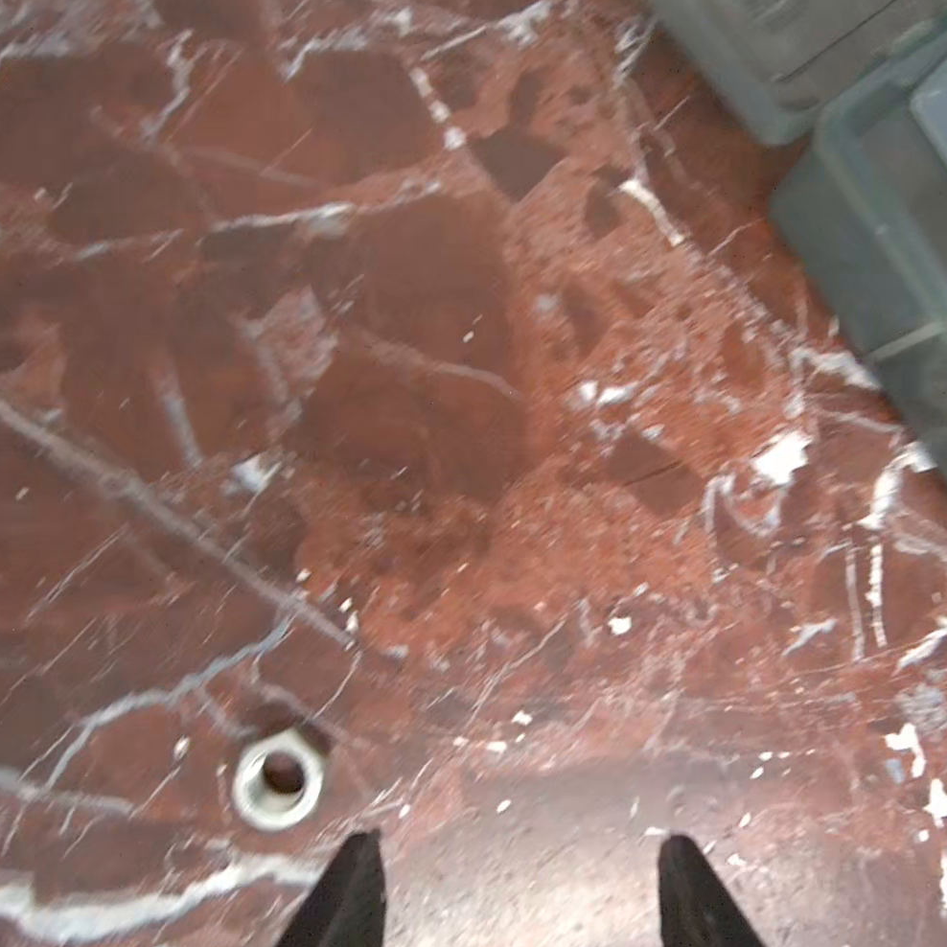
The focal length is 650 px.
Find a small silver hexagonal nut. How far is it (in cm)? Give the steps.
Pixel: (267, 805)
Edge pixels: (233, 802), (325, 762)
Size in pixels = √((325 - 233)² + (802 - 762)²) = 100 px
Actual size ≈ 2.7 cm
Depth = focal length × actual size / size in pixels = 650 × 2.7 / 100 = 17.6 cm
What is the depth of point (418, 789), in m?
0.199
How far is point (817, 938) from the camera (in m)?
0.214
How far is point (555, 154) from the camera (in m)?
0.218
